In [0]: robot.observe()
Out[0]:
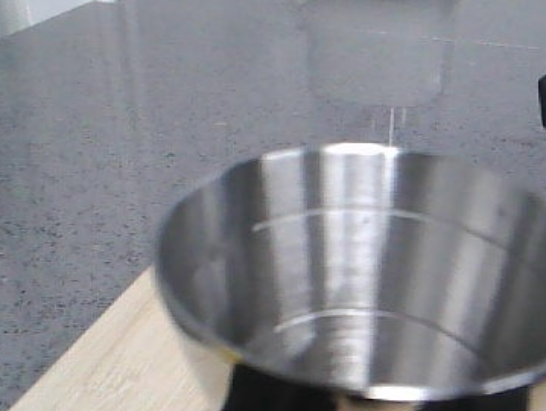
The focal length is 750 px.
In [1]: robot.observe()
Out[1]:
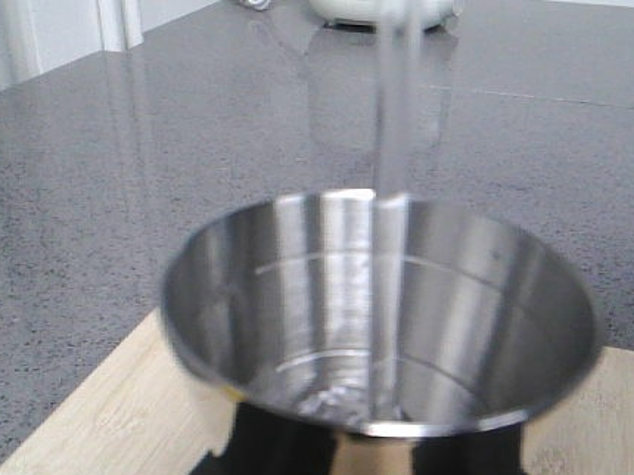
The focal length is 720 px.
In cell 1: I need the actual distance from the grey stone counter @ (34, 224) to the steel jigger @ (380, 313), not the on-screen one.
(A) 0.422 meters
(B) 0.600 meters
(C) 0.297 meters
A
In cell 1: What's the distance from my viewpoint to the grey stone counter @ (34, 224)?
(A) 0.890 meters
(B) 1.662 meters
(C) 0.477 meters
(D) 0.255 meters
C
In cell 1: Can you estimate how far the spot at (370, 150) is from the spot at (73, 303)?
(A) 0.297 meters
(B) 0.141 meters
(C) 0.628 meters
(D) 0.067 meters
A
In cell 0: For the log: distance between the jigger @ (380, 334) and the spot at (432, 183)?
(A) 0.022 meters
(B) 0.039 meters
A
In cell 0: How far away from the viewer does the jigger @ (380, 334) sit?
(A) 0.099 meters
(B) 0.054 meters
A
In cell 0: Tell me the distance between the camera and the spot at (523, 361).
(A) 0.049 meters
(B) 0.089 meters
B
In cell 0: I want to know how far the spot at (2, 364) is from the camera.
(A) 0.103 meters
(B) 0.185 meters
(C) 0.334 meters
C
